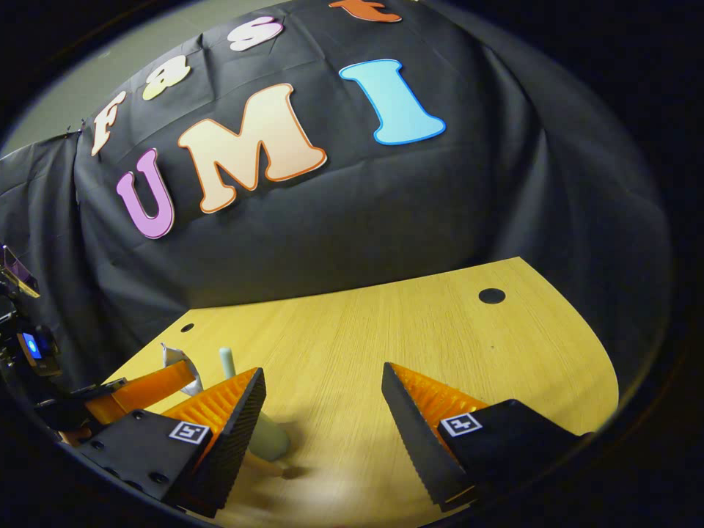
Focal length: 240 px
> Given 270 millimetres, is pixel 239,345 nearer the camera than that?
No.
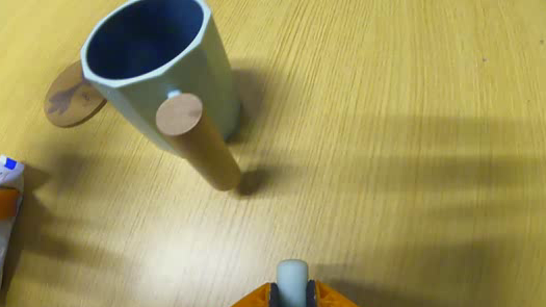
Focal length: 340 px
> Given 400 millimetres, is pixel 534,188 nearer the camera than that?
Yes.
